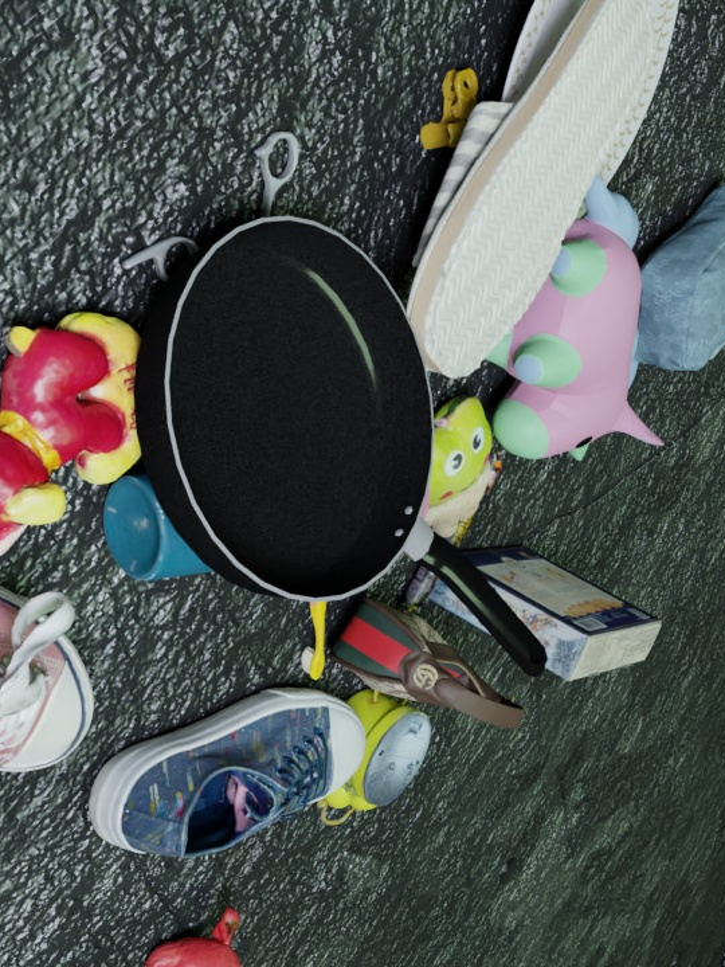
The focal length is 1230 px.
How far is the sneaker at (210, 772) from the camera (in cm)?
82.7
